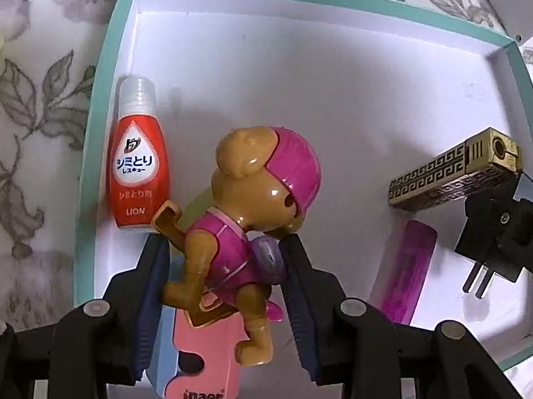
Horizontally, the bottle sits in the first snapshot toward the left.
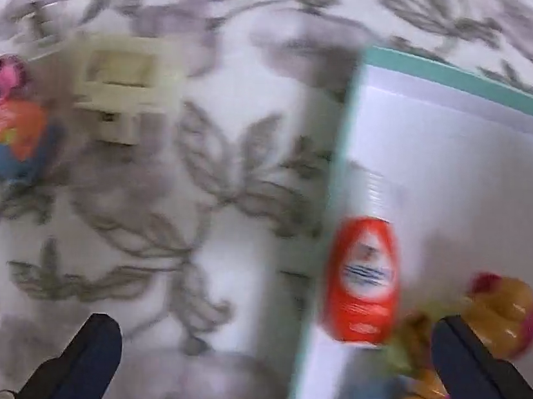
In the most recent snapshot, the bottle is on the right.
